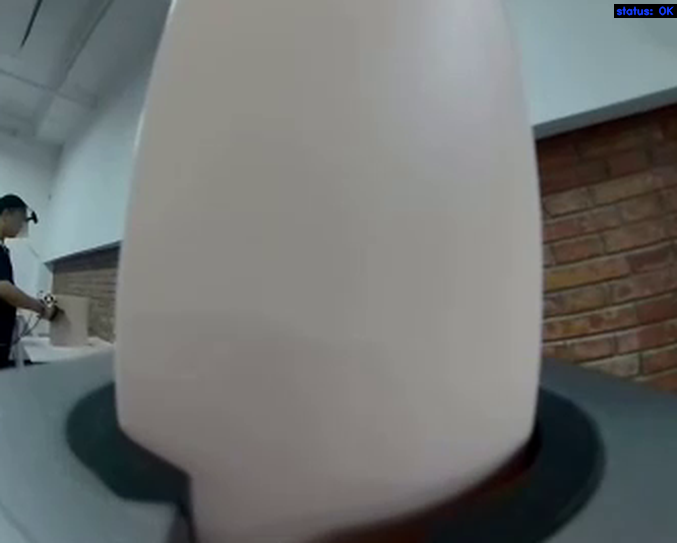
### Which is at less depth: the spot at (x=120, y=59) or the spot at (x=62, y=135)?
the spot at (x=120, y=59)

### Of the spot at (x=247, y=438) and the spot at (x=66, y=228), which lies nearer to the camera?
The spot at (x=247, y=438), by the look of it.

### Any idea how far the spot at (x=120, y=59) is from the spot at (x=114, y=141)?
The distance is about 0.90 meters.

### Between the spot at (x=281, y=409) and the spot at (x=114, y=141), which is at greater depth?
It's the spot at (x=114, y=141).

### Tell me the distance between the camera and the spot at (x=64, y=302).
Looks like 1.53 meters.

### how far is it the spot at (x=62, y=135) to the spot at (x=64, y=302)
3.25 meters

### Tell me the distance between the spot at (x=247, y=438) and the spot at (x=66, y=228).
approx 3.70 meters

